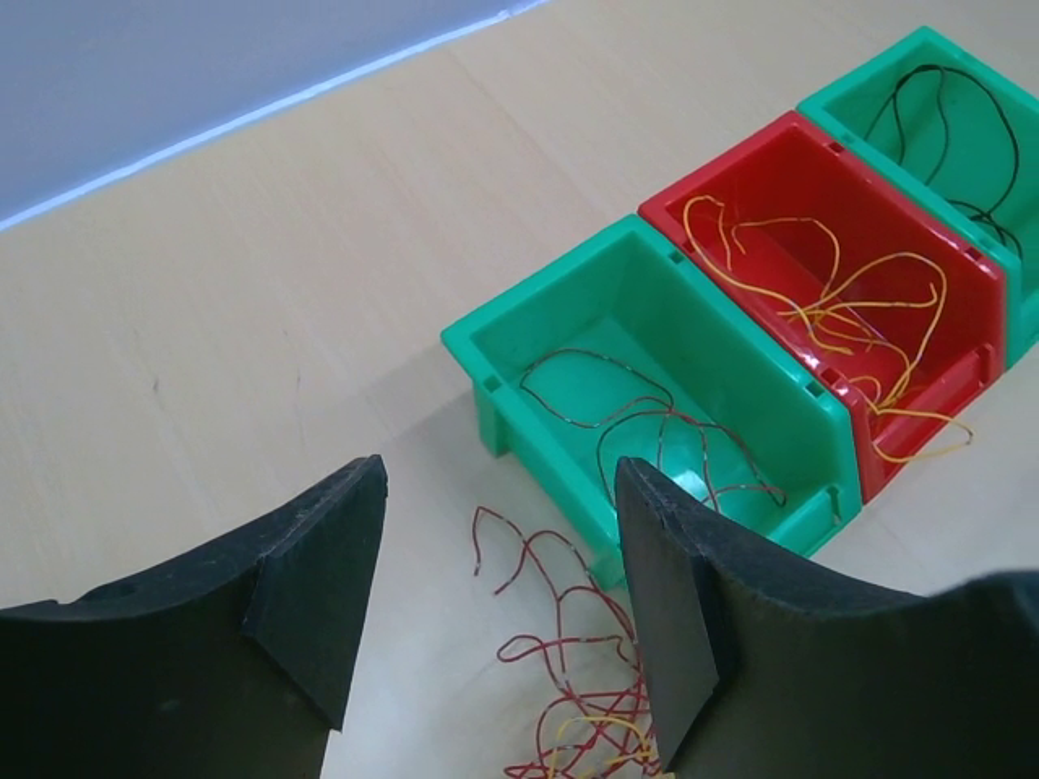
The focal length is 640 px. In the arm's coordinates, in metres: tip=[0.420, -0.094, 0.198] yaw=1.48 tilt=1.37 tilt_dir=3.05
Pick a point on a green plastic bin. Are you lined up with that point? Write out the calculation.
Green plastic bin: pixel (625, 299)
Spot straight below the gripper: (512, 603)
Error right in the image ≈ 0.063 m
Error up in the image ≈ 0.157 m
Image right, in the arm's axes = (cos(yaw), sin(yaw)) = (cos(1.48), sin(1.48)) = (0.091, 0.996)
Image up, in the arm's axes = (-sin(yaw), cos(yaw)) = (-0.996, 0.091)
Move = error right · image right + error up · image up = 0.063 · (0.091, 0.996) + 0.157 · (-0.996, 0.091) = (-0.151, 0.077) m
New position = tip + move = (0.420, -0.094) + (-0.151, 0.077) = (0.269, -0.017) m
Length of the move = √((-0.151)² + 0.077²) = 0.169 m
Lined up (within 0.02 m)? 0.169 ≥ 0.02, so no
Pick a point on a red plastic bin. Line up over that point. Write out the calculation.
Red plastic bin: pixel (788, 171)
Spot straight below the gripper: (512, 603)
Error right in the image ≈ 0.158 m
Error up in the image ≈ 0.228 m
Image right, in the arm's axes = (cos(yaw), sin(yaw)) = (cos(1.48), sin(1.48)) = (0.091, 0.996)
Image up, in the arm's axes = (-sin(yaw), cos(yaw)) = (-0.996, 0.091)
Move = error right · image right + error up · image up = 0.158 · (0.091, 0.996) + 0.228 · (-0.996, 0.091) = (-0.213, 0.178) m
New position = tip + move = (0.420, -0.094) + (-0.213, 0.178) = (0.207, 0.084) m
Length of the move = √((-0.213)² + 0.178²) = 0.278 m
Lined up to begin with (within 0.02 m)? 0.278 ≥ 0.02, so no
